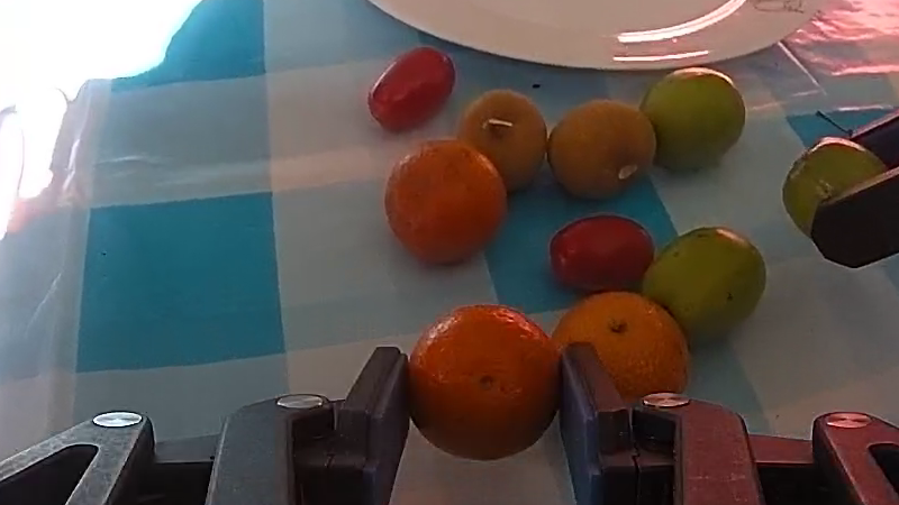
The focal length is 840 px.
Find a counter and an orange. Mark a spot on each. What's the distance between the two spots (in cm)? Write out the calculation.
Counter: at (220, 266), depth ≈ 21.9 cm
Orange: at (482, 391), depth ≈ 13.3 cm
Gap across the image ≈ 7.3 cm
Depth gap = 21.9 − 13.3 = 8.6 cm
Distance = √(gap across the image² + depth gap²) = √(7.3² + 8.6²) = 11.3 cm
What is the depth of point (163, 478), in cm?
8.9
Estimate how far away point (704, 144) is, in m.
0.238
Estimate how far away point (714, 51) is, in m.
0.274
